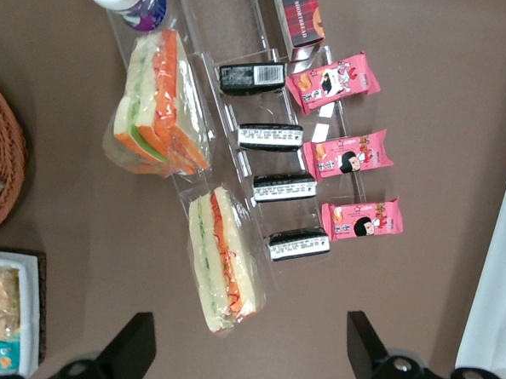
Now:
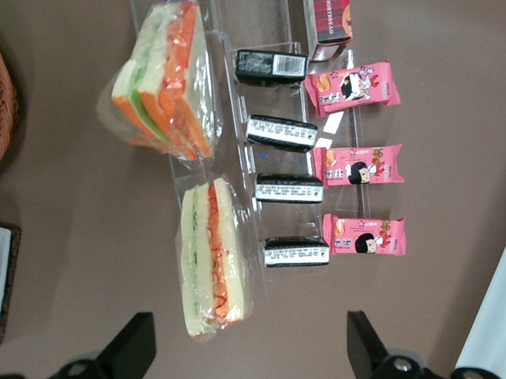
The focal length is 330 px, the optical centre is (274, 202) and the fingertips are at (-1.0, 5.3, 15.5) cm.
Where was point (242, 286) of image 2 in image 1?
[252, 283]
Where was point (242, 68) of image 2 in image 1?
[226, 83]
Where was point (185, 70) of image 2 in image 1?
[174, 98]
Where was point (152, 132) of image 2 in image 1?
[152, 157]
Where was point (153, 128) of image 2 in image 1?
[153, 153]
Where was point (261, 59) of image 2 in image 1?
[242, 72]
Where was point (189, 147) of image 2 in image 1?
[188, 164]
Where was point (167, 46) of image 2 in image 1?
[155, 78]
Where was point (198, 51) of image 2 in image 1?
[183, 76]
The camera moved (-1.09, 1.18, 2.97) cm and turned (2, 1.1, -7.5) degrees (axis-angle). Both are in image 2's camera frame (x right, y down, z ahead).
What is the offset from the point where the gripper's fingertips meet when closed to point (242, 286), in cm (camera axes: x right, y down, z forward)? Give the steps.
In image 1: (252, 283)
Lens distortion: small
Corrected for the turn = (252, 283) rotated by (-2, -1.1, 7.5) degrees = (234, 291)
Parallax in x = 234 − 242 = -8 px, too small to triangulate
Depth by eye ≈ 27.1 cm
Right of the camera = (x − centre x) × depth ÷ focal length = (242 − 274) × 27.1 ÷ 330 = -2.6 cm
Down from the camera = (y − centre y) × depth ÷ focal length = (286 − 202) × 27.1 ÷ 330 = 6.9 cm
From the fingertips = (right, down, depth) − fingertips = (-2.6, 6.9, 27.1) − (-1.0, 5.3, 15.5) = (-1.6, 1.6, 11.6) cm
If I closed now, would that point be between the fingertips? no
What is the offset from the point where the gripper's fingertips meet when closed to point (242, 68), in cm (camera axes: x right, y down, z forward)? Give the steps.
In image 1: (226, 83)
Lens distortion: small
Corrected for the turn = (226, 83) rotated by (-2, -1.1, 7.5) degrees = (235, 90)
Parallax in y = 90 − 68 = 22 px
Pixels from centre = 90 − 202 = -112 px
Depth = (focal length × move down − pixels from centre × move ahead) ÷ parallax = (330 × 1.18 − (-112) × 2.97) ÷ 22 = (389.4 − (-332.64)) ÷ 22 = 722.04 ÷ 22 = 32.8 cm
Right of the camera = (x − centre x) × depth ÷ focal length = (242 − 274) × 32.8 ÷ 330 = -3.2 cm
Down from the camera = (y − centre y) × depth ÷ focal length = (68 − 202) × 32.8 ÷ 330 = -13.3 cm
From the fingertips = (right, down, depth) − fingertips = (-3.2, -13.3, 32.8) − (-1.0, 5.3, 15.5) = (-2.2, -18.6, 17.3) cm
If I closed now, would that point be between the fingertips? no
